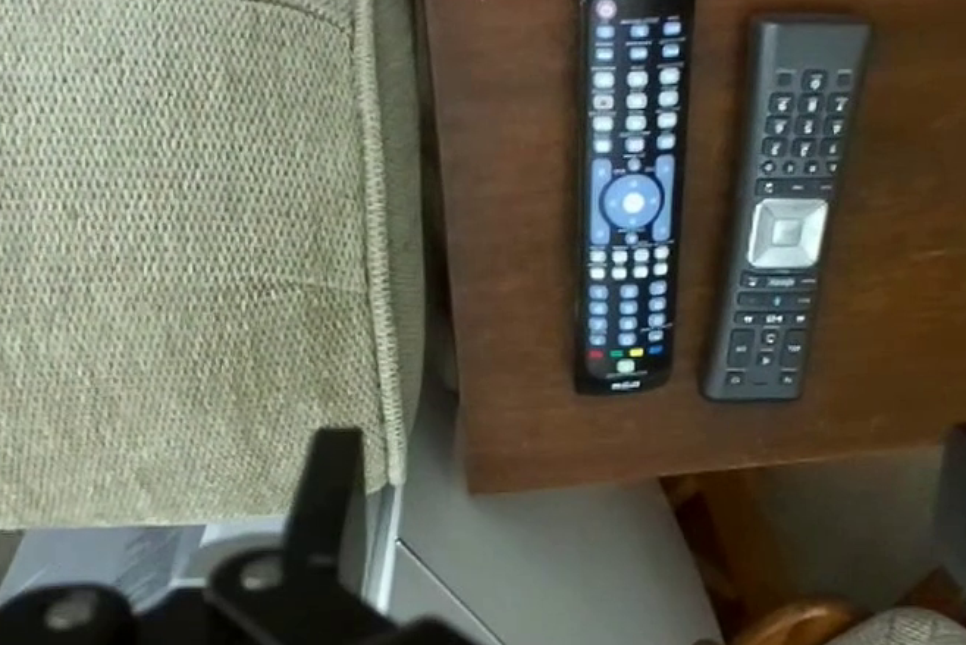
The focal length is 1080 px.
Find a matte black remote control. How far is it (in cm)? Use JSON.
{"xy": [803, 46], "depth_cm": 45.7}
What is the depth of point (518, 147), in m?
0.497
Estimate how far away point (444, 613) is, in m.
0.525
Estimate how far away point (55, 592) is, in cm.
10.6
